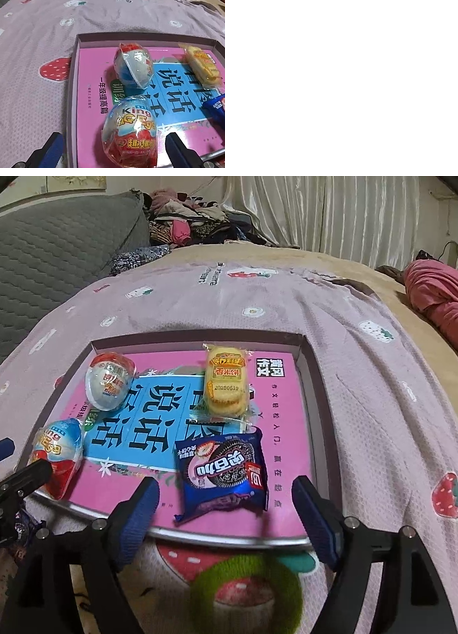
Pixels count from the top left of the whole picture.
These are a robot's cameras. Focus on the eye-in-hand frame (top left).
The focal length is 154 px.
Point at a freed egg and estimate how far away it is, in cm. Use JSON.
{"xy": [130, 134], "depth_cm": 12.3}
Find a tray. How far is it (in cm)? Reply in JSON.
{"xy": [72, 122], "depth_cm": 15.6}
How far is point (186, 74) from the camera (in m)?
0.24
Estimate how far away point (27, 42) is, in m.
0.27
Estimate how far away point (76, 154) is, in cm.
14.3
